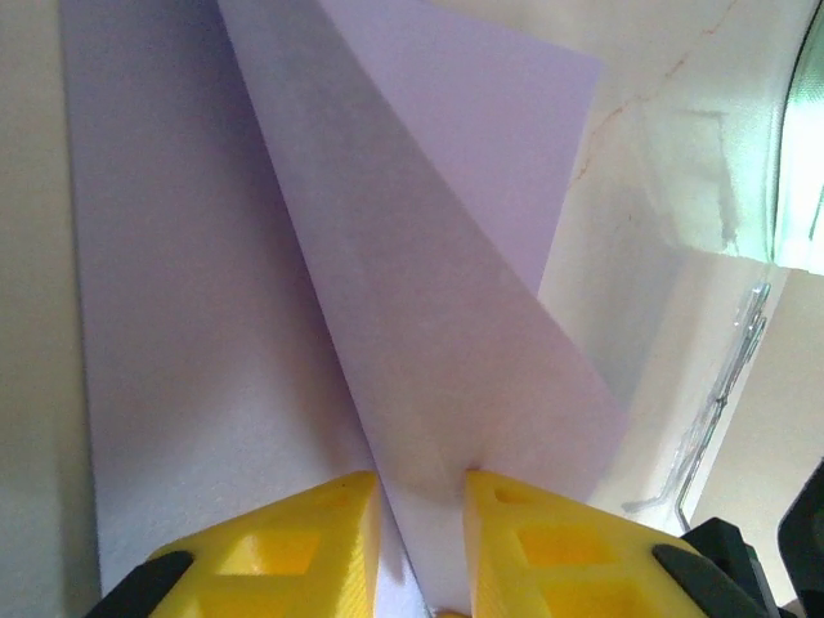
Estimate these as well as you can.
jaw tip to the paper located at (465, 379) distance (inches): 1.0
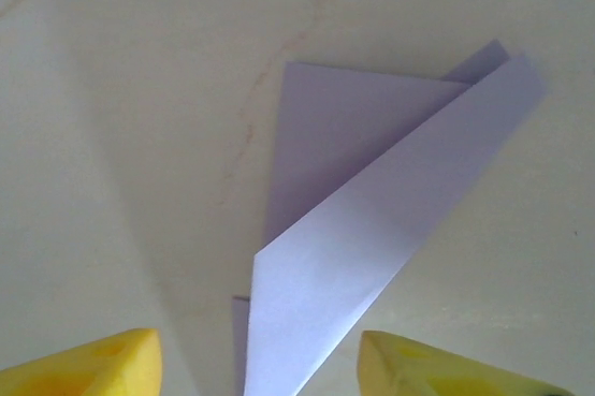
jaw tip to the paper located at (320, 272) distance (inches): 3.0
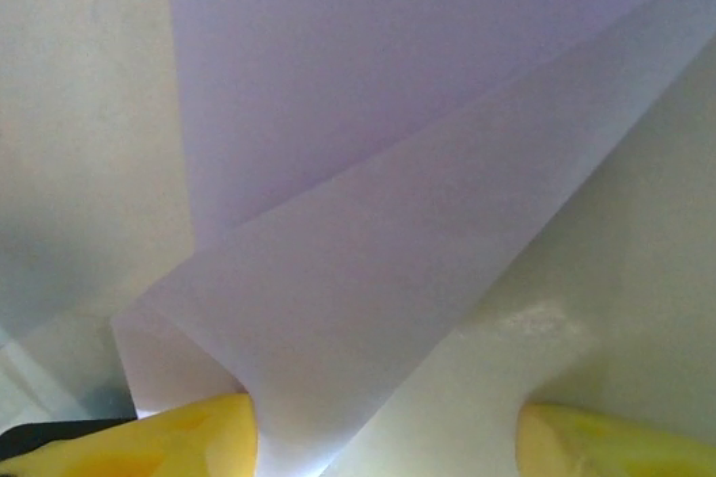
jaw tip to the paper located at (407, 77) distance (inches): 2.3
